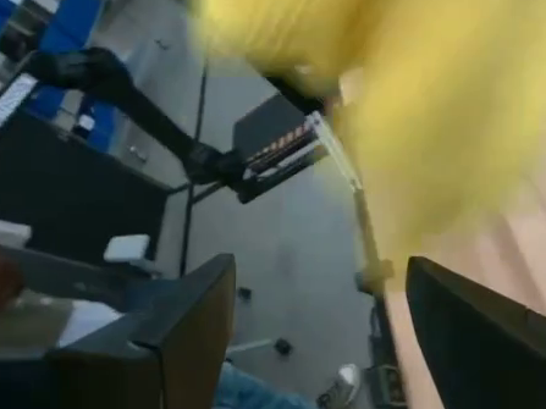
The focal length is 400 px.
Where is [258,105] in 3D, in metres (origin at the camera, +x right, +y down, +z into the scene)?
(-0.100, -0.687, 2.750)

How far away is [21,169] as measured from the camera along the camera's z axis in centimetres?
234.0

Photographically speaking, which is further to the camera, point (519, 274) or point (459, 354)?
point (519, 274)

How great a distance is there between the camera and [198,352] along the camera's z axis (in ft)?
0.243

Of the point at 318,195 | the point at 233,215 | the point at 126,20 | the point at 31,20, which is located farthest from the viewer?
the point at 126,20

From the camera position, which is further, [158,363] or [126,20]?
[126,20]

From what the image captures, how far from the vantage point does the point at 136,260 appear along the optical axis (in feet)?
4.775

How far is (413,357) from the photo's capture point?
500 mm

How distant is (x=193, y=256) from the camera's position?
251.8 cm

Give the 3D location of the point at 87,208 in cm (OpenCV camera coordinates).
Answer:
(-117.9, 2.3, 254.5)

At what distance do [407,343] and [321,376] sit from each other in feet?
3.755

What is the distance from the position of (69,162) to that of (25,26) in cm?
165.8

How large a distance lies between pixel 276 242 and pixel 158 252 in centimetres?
116.3

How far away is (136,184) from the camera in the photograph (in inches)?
114.98

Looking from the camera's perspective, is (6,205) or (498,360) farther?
(6,205)

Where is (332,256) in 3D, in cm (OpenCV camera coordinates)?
(26.7, 23.3, 175.0)

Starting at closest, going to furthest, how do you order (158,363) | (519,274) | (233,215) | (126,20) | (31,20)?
(158,363) → (519,274) → (233,215) → (31,20) → (126,20)

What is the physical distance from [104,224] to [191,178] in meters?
2.021

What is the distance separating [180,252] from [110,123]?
6.040 ft

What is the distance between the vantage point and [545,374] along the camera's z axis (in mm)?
56

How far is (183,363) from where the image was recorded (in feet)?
0.221

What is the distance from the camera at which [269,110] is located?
2614 millimetres

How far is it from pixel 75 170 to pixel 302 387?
1985 mm
